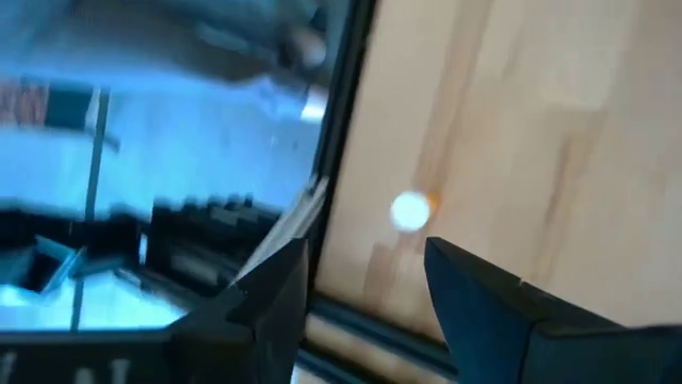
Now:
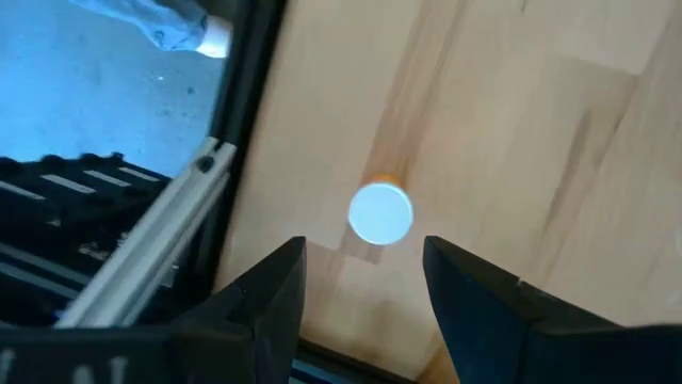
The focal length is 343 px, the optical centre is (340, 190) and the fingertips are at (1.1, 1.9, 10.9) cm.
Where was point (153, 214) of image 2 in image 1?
[276, 229]
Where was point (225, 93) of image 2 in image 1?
[323, 139]
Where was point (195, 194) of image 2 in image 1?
[302, 213]
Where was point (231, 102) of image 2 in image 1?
[327, 148]
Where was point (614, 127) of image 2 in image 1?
[587, 150]
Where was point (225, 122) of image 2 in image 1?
[323, 160]
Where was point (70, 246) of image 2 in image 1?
[239, 251]
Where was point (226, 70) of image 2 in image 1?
[323, 123]
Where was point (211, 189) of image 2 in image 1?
[313, 209]
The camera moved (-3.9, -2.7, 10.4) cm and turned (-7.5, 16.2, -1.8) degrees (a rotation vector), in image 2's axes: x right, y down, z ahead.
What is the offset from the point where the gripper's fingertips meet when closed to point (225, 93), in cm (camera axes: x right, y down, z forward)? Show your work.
In image 1: (323, 139)
Lens distortion: small
Corrected for the turn = (323, 139) rotated by (7.5, -16.2, 1.8) degrees = (222, 85)
Shift in y = 85 - 93 = -8 px, too small to triangulate
Depth by eye ≈ 20.5 cm
Right of the camera = (x - centre x) × depth / focal length = (225 - 340) × 20.5 / 343 = -6.9 cm
Down from the camera = (y - centre y) × depth / focal length = (93 - 190) × 20.5 / 343 = -5.8 cm
Offset = (right, down, depth) - fingertips = (-6.9, -5.8, 20.5) - (1.1, 1.9, 10.9) = (-8.0, -7.7, 9.6) cm
Is that point where the fingertips would close? no
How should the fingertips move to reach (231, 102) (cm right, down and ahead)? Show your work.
In image 1: (327, 148)
Lens distortion: small
Corrected for the turn = (327, 148) rotated by (7.5, -16.2, 1.8) degrees = (226, 96)
Shift in y = 96 - 102 = -6 px, too small to triangulate
Depth by eye ≈ 20.7 cm
Right of the camera = (x - centre x) × depth / focal length = (231 - 340) × 20.7 / 343 = -6.6 cm
Down from the camera = (y - centre y) × depth / focal length = (102 - 190) × 20.7 / 343 = -5.3 cm
Offset = (right, down, depth) - fingertips = (-6.6, -5.3, 20.7) - (1.1, 1.9, 10.9) = (-7.7, -7.2, 9.8) cm
Is that point where the fingertips would close? no
